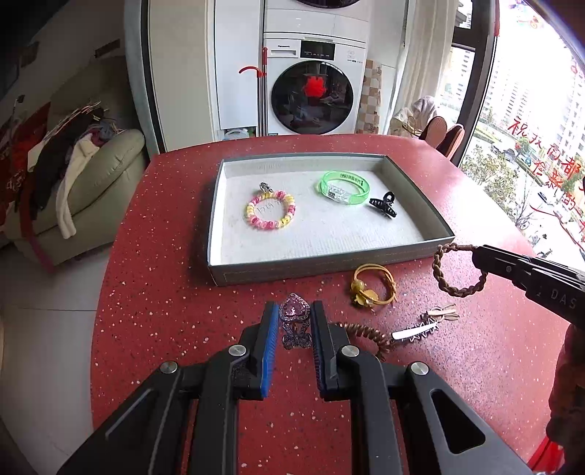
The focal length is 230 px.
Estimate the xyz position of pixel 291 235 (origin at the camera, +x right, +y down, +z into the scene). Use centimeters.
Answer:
(-0.3, -1.7, 26.4)

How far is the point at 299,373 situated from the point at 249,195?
24.1 cm

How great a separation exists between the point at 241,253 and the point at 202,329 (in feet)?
0.305

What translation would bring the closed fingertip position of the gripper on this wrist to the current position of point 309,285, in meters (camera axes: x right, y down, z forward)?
(0.015, 0.001, 0.095)

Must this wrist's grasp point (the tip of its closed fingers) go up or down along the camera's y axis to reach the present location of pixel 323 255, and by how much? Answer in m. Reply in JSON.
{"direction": "up", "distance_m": 0.029}

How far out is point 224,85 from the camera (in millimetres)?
970

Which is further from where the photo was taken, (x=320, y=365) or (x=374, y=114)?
(x=374, y=114)

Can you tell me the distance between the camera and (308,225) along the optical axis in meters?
0.275

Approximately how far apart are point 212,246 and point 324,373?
180mm

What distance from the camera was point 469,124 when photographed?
824 millimetres

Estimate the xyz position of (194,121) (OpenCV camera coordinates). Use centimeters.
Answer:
(-46.2, -58.9, 84.1)

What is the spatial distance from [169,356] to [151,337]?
31 millimetres

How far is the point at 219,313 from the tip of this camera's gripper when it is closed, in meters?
0.103

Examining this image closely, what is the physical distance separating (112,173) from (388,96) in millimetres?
1686

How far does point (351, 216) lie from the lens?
0.291 meters

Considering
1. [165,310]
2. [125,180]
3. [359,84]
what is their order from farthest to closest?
[359,84]
[125,180]
[165,310]

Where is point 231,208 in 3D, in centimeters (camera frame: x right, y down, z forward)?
(-8.6, -5.5, 29.3)

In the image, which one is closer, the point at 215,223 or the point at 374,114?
the point at 215,223

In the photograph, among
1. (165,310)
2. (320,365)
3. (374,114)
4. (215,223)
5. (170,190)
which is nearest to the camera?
(320,365)

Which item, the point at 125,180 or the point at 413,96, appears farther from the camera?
the point at 413,96

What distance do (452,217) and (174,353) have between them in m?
0.438

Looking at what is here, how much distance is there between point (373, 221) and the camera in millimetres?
288

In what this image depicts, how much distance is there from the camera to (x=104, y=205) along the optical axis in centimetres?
65.3

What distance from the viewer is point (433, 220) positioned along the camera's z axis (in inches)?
10.72

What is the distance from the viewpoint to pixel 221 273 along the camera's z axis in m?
0.201

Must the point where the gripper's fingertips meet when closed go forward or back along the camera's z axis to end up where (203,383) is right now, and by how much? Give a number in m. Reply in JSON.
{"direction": "back", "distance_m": 0.074}

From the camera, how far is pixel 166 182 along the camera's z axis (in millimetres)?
346
